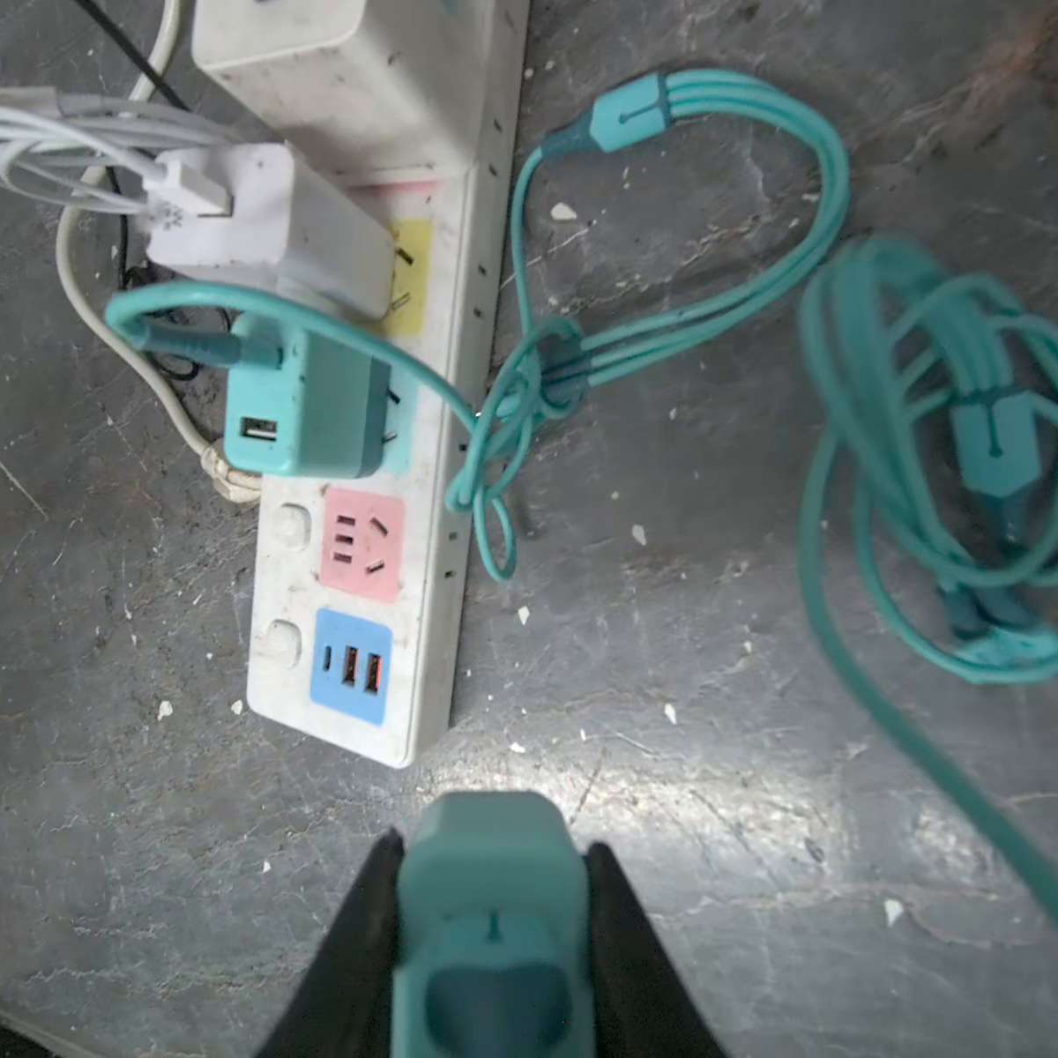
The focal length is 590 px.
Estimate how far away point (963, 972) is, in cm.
16.9
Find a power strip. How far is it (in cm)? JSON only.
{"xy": [361, 545], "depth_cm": 20.7}
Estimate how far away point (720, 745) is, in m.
0.191
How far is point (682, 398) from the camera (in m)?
0.189
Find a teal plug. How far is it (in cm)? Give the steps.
Location: (491, 890)
Edges: (398, 924), (587, 924)
Apparent size = 587 − 398 = 189 px
Real size ≈ 2.4 cm
Depth = focal length × real size ÷ apparent size = 590 × 2.4 ÷ 189 = 7.5 cm
